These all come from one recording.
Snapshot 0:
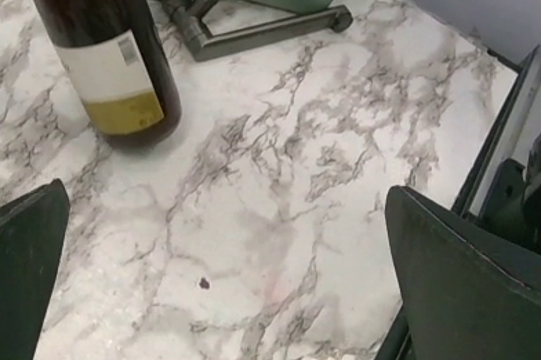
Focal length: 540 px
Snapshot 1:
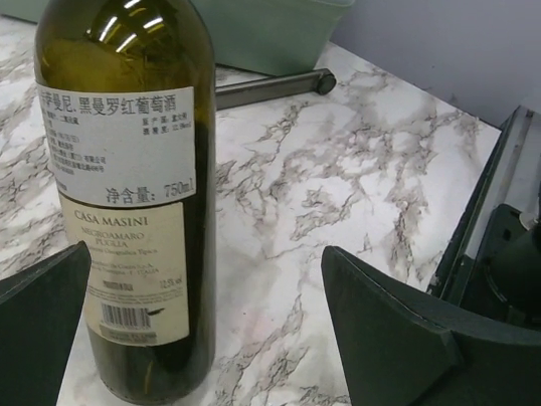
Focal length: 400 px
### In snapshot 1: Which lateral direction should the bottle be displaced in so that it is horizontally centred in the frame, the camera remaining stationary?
right

